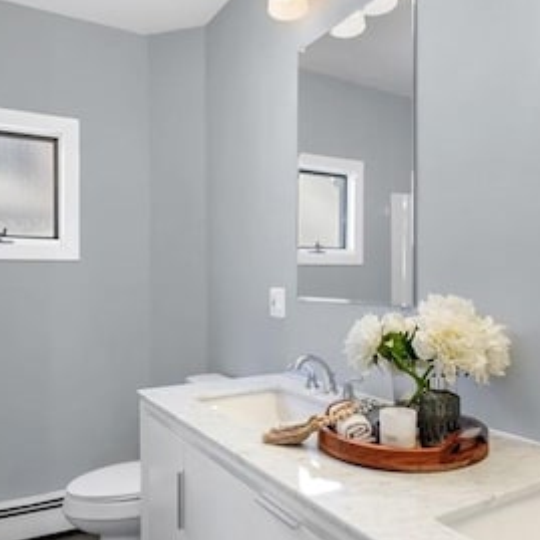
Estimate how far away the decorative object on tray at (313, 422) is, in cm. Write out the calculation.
Edges: (266, 444), (362, 405)
True size ≈ 22.7 cm
Size in pixels = √((362 − 266)² + (444 − 405)²) = 104 px
Focal length ≈ 550 px
Depth = focal length × true size ÷ size in pixels = 550 × 22.7 ÷ 104 = 120.0 cm
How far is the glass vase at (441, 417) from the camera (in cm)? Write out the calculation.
Edges: (434, 388), (434, 445)
True size ≈ 11.3 cm
Size in pixels = 445 − 388 = 57 px
Depth = focal length × true size ÷ size in pixels = 550 × 11.3 ÷ 57 = 109.0 cm
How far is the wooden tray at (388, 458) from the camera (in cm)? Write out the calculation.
Edges: (318, 450), (489, 440)
True size ≈ 32.2 cm
Size in pixels = √((489 − 318)² + (450 − 440)²) = 171 px
Depth = focal length × true size ÷ size in pixels = 550 × 32.2 ÷ 171 = 103.6 cm
